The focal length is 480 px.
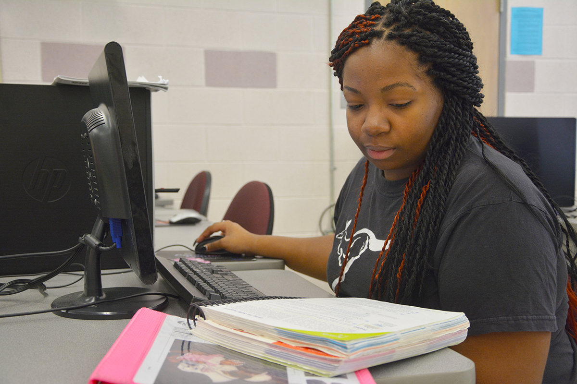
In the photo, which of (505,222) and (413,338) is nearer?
(413,338)

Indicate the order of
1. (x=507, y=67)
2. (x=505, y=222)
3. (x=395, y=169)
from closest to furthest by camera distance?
(x=505, y=222), (x=395, y=169), (x=507, y=67)

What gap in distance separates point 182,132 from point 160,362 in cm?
282

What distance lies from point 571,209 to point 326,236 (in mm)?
1478

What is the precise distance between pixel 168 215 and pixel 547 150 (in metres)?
1.81

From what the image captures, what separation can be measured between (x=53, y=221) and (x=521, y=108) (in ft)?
10.9

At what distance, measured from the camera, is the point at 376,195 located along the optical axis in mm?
1016

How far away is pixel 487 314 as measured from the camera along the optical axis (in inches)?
27.1

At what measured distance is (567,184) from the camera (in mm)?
2141

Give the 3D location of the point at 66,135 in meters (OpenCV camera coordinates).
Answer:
(-0.51, -0.13, 1.11)

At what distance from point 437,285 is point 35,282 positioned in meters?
0.74

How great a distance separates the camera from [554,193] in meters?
2.10

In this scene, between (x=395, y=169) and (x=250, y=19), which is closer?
(x=395, y=169)

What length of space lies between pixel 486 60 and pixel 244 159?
1641 mm

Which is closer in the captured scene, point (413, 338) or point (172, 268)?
point (413, 338)

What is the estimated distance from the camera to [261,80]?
331cm

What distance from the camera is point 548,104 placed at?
11.4ft

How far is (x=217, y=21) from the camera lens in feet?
10.5

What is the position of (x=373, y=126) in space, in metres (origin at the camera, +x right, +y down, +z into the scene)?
(0.14, -0.11, 0.81)

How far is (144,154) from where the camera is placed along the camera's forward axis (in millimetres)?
1164

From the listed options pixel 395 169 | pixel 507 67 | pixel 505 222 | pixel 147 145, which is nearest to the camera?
pixel 505 222

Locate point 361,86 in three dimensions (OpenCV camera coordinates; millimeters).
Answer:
(126, -182, 826)

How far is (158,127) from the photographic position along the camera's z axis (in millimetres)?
3170
